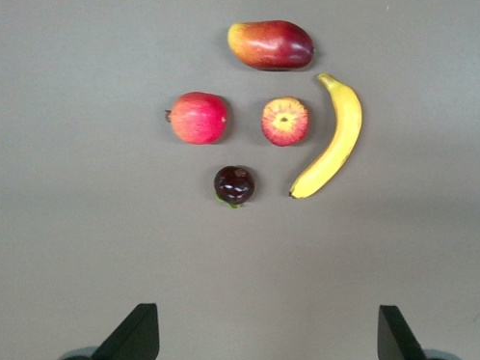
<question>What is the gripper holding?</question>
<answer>The gripper isn't holding anything.</answer>
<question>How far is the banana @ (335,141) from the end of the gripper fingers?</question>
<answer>40.9 cm.</answer>
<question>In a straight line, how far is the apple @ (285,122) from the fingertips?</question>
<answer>38.3 cm.</answer>
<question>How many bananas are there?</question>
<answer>One banana.</answer>
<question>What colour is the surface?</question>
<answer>The surface is grey.</answer>
